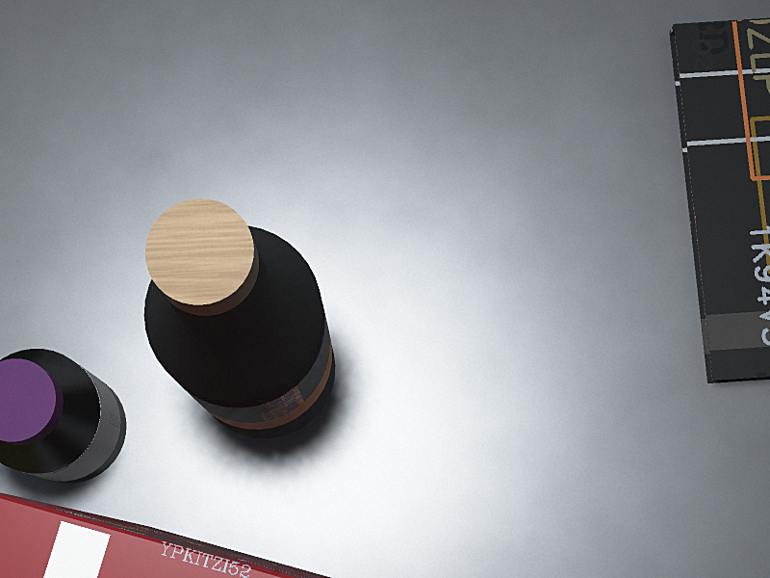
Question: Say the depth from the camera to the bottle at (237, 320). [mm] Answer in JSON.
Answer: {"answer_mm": 440}

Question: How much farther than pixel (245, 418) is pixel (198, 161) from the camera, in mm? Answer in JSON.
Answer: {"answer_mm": 102}

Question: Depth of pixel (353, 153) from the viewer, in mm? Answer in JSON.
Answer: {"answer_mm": 654}

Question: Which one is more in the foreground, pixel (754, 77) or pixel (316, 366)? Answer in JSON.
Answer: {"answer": "pixel (316, 366)"}

